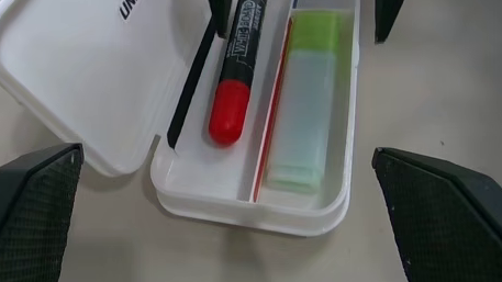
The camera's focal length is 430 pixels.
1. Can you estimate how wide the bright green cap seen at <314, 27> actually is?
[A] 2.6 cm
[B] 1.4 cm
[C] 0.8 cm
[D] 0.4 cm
[A] 2.6 cm
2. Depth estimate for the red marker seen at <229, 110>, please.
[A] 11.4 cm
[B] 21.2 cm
[B] 21.2 cm
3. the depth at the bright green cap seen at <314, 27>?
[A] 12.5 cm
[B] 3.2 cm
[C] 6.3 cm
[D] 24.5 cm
[D] 24.5 cm
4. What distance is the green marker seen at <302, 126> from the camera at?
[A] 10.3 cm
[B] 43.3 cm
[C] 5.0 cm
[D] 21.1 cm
[D] 21.1 cm
